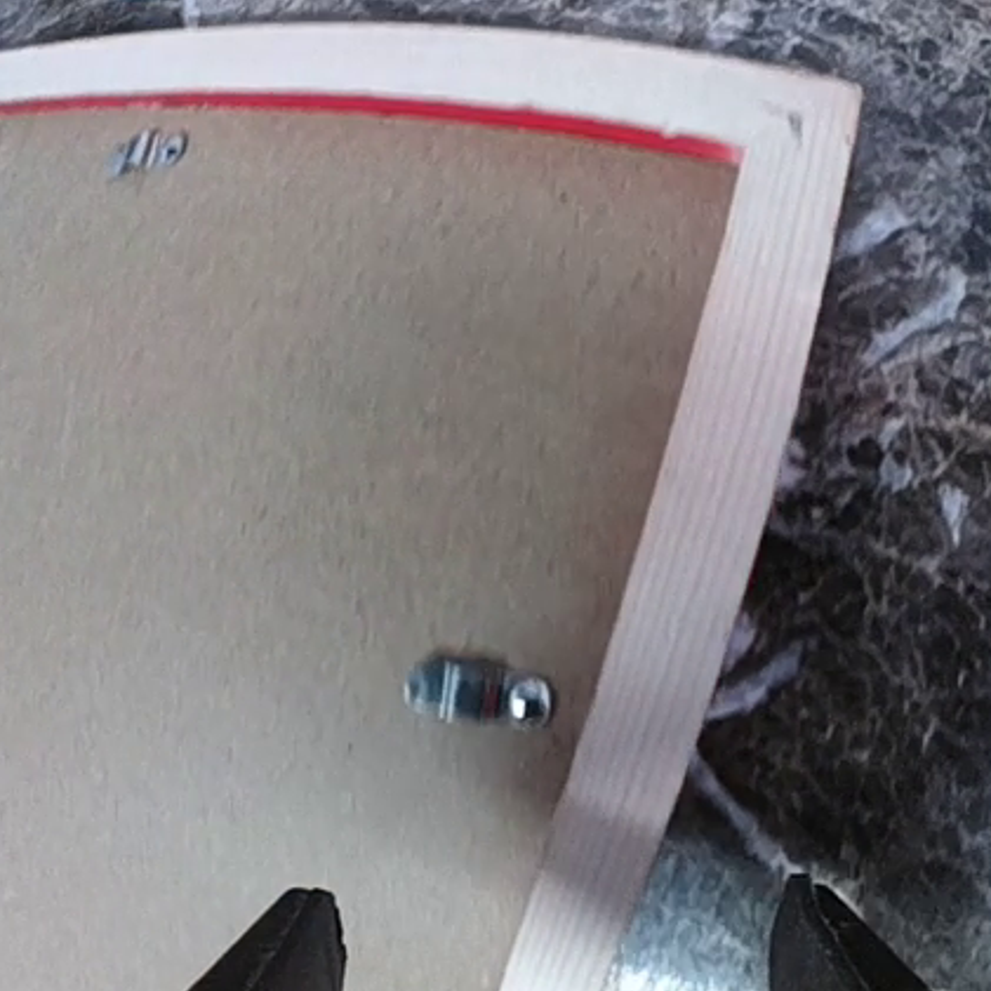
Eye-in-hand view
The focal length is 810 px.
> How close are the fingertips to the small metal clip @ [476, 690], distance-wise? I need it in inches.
The distance separating the small metal clip @ [476, 690] from the fingertips is 1.7 in.
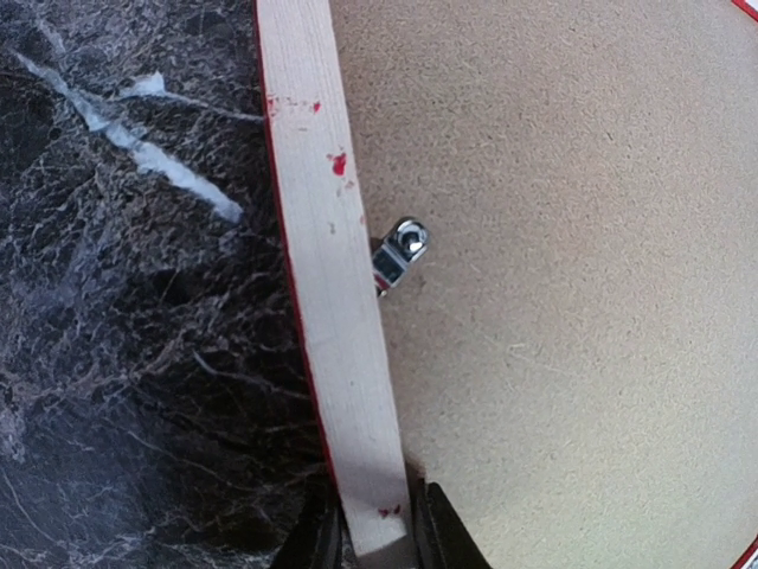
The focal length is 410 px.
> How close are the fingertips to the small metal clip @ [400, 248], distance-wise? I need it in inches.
The distance separating the small metal clip @ [400, 248] from the fingertips is 2.5 in.
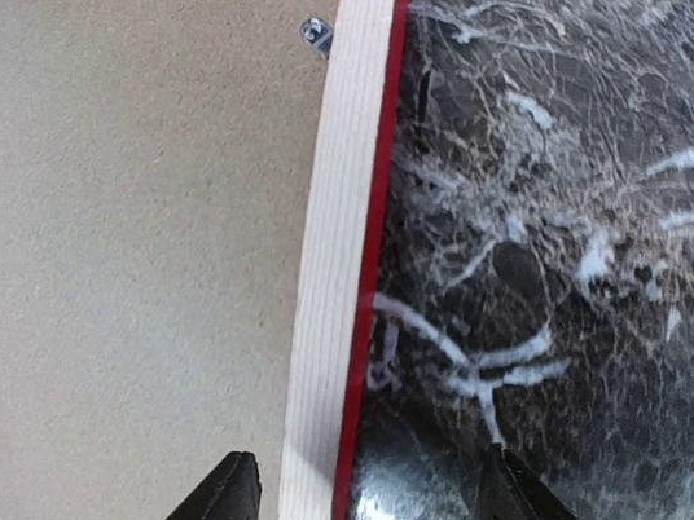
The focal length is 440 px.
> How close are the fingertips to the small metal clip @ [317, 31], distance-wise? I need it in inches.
The distance separating the small metal clip @ [317, 31] from the fingertips is 5.0 in.
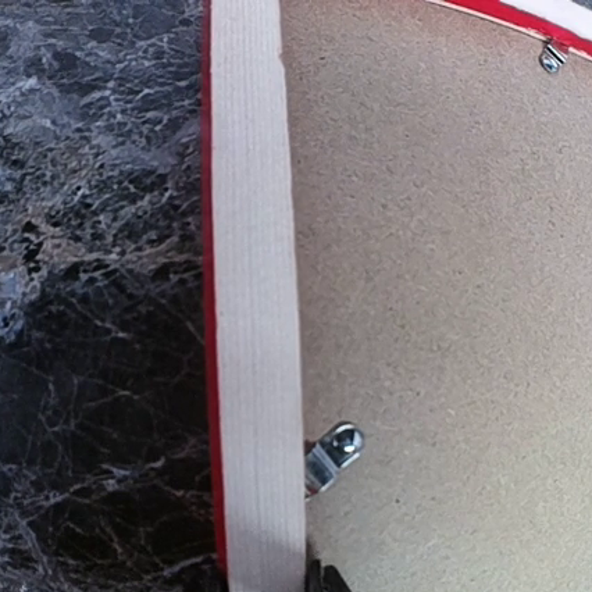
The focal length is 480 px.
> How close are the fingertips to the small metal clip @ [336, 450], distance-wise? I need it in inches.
The distance separating the small metal clip @ [336, 450] from the fingertips is 1.3 in.
